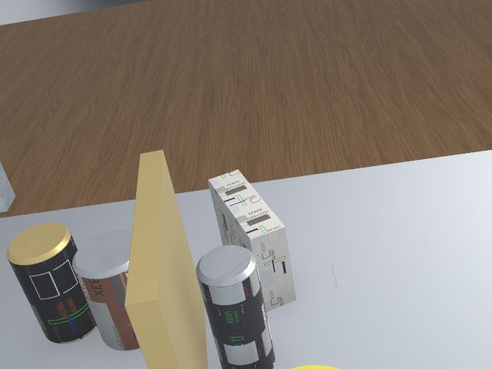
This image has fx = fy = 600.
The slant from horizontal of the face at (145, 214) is 0 degrees.
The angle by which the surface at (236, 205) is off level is 0 degrees.
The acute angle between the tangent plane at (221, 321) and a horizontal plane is 90 degrees.
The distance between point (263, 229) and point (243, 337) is 11.5 centimeters.
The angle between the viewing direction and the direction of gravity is 57 degrees.
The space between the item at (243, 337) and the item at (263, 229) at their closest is 4.3 centimeters.
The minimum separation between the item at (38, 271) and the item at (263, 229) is 16.1 centimeters.
